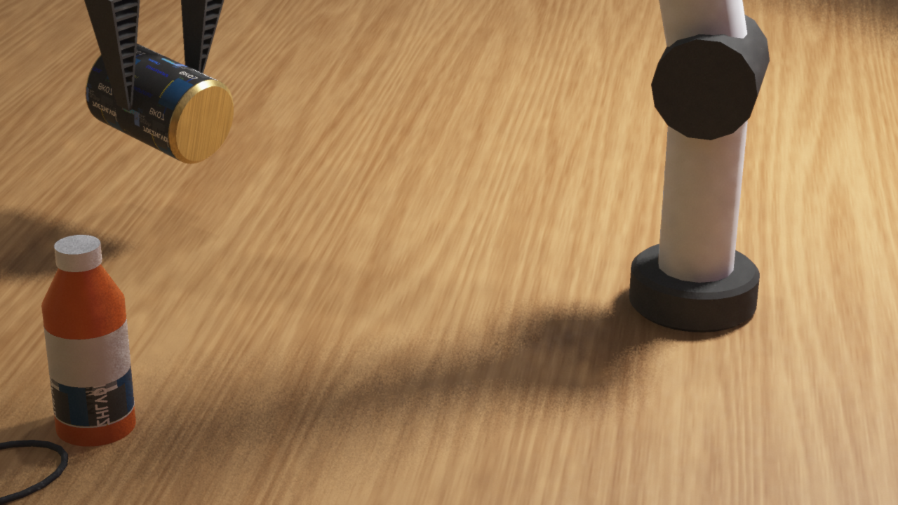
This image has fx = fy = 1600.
Edge to edge, the bottle near [88, 347] spans 5.4 centimeters.
Straight-line distance, the bottle near [88, 347] to the can near [165, 106]: 30.0 centimeters.
Judging from the image, the bottle near [88, 347] is about 14.7 centimeters long.
Between the bottle near [88, 347] and the can near [165, 106], the one that lies farther from the camera is the can.
